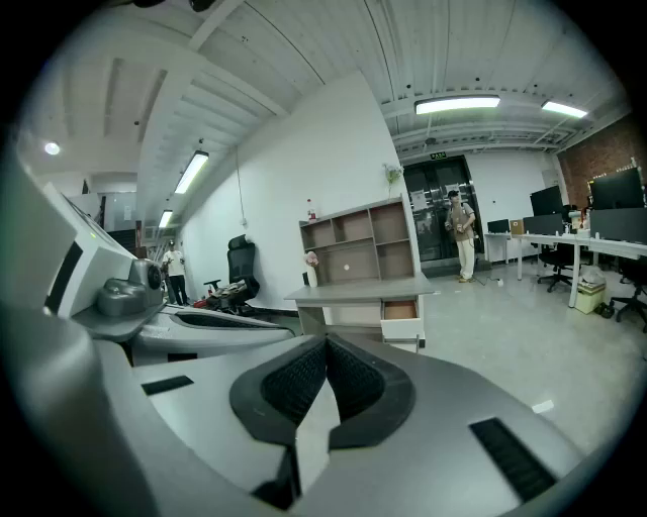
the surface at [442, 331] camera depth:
4.2 feet
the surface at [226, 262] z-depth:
7.4 feet
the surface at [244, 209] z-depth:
6.2 feet
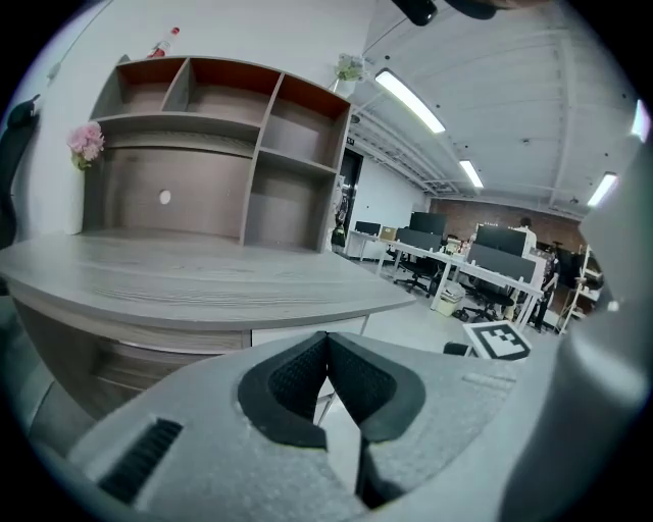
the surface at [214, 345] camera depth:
0.5 feet
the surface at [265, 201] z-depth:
1.7 feet
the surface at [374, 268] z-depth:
11.5 feet
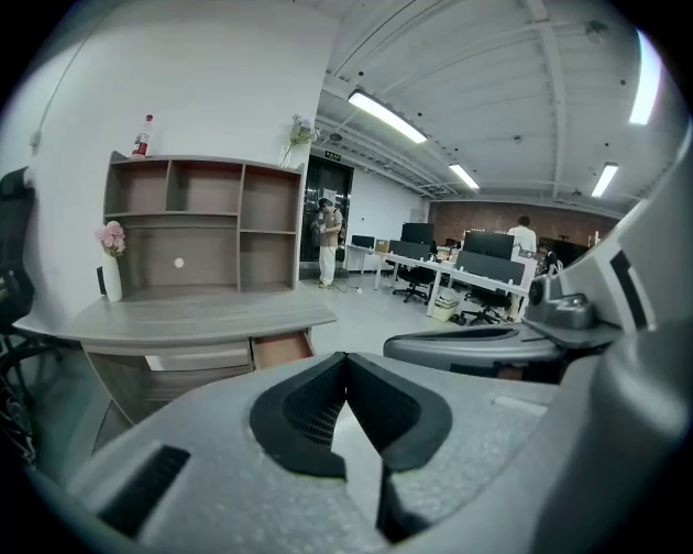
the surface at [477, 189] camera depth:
11.6 feet
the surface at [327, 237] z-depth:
9.2 feet
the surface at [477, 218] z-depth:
12.5 feet
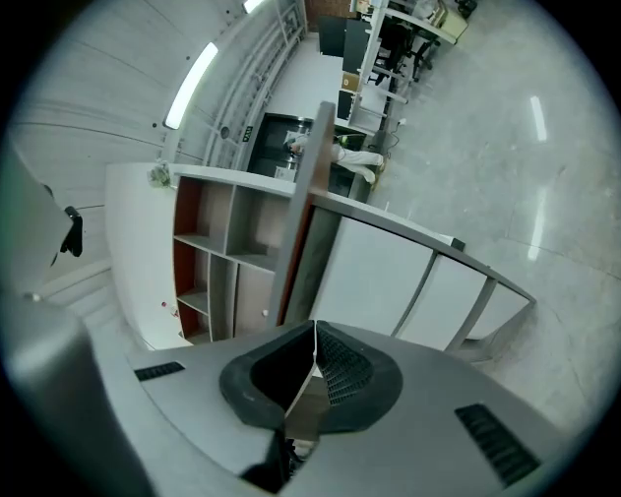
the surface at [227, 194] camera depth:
1.8 feet
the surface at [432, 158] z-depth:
2.9 feet
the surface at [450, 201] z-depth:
2.2 feet
